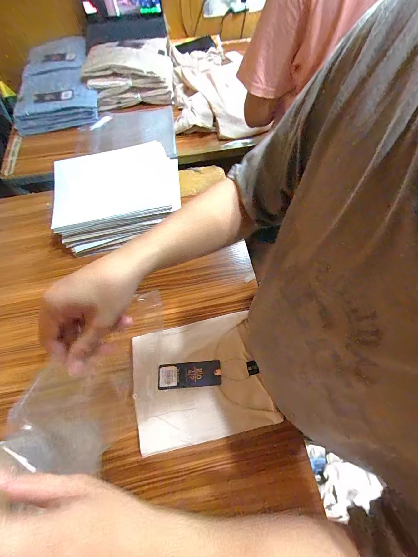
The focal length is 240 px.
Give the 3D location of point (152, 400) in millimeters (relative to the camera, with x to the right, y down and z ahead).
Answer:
(-103, 222, 446)

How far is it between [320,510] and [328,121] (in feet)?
1.819

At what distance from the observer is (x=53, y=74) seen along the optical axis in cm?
77.1

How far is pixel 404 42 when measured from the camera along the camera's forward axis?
167 mm

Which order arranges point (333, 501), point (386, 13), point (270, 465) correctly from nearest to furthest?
1. point (386, 13)
2. point (270, 465)
3. point (333, 501)

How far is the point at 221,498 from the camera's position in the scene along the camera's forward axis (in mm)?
414

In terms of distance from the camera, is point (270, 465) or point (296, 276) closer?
point (296, 276)

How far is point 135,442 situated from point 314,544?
0.336 m

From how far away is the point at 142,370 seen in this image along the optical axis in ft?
1.536

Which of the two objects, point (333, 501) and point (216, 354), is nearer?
point (216, 354)

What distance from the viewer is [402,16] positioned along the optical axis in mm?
167

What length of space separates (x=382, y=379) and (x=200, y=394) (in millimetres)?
341

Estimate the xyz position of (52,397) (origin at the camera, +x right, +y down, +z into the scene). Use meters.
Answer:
(-0.168, 0.128, 0.264)

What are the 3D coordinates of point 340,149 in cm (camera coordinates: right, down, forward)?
(11.0, -10.8, 20.4)

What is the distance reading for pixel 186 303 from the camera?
0.561m

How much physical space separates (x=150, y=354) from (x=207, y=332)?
0.120 meters

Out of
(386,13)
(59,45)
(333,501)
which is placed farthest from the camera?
(59,45)

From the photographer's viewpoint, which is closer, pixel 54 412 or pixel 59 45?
pixel 54 412

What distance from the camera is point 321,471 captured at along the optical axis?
2.327ft

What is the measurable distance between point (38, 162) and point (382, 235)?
91.7 cm

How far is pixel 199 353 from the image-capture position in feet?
1.599

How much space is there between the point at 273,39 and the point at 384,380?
56.3 centimetres

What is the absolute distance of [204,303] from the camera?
0.560 m
